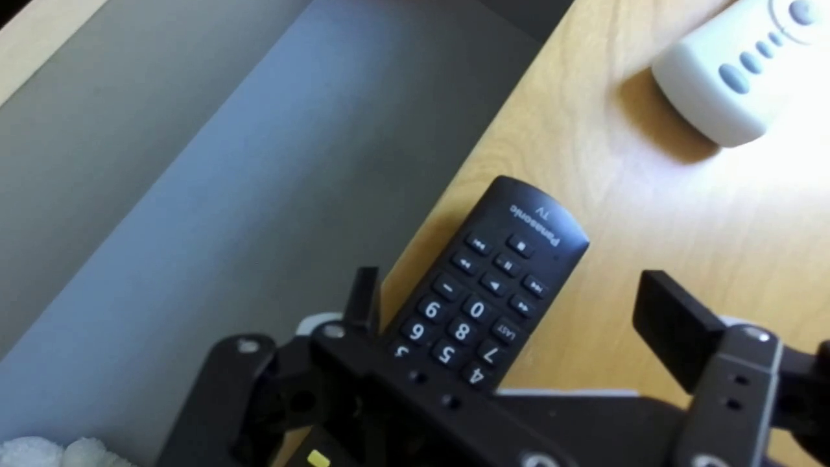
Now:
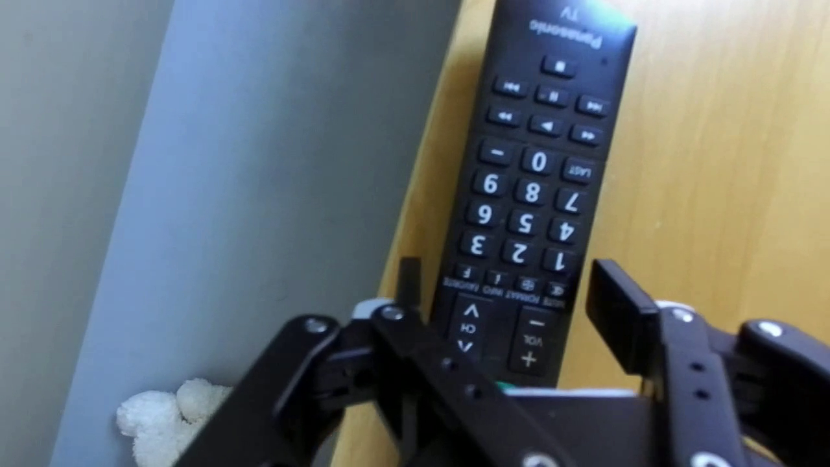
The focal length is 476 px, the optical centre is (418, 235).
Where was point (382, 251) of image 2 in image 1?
hidden
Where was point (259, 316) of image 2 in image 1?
[185, 391]
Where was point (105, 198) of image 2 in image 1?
[90, 234]
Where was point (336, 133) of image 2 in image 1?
[323, 242]
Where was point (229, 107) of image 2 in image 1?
[238, 191]
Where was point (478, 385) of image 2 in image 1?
on the gripper
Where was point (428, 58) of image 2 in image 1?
[424, 204]
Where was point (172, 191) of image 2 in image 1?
[154, 246]
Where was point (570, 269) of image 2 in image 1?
hidden
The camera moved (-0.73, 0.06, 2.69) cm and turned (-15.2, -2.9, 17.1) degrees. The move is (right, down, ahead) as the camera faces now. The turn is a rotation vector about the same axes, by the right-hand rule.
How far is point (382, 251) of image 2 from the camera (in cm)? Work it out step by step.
Same point in image 1: hidden, so can't triangulate
Depth by eye ≈ 41.7 cm
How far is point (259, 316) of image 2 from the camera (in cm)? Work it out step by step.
Same point in image 1: (185, 391)
Lens distortion: small
With the camera's turn undone = (185, 391) rotated by (15.2, 2.9, -17.1) degrees = (261, 312)
Shift in y = 312 - 316 = -4 px, too small to triangulate
Depth by eye ≈ 41.4 cm
